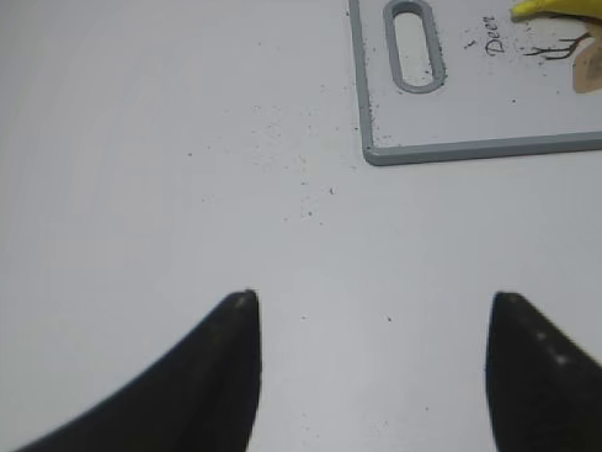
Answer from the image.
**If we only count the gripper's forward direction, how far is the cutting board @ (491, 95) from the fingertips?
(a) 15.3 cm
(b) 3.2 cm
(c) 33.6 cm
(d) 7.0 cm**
(c)

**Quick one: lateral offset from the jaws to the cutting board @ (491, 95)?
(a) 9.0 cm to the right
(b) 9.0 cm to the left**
(a)

